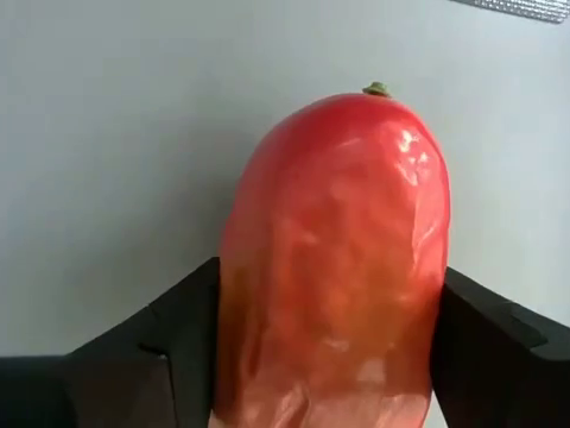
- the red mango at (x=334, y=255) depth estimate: 7.4 cm
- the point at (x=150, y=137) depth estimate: 11.5 cm
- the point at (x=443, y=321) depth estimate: 8.2 cm
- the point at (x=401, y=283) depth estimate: 7.7 cm
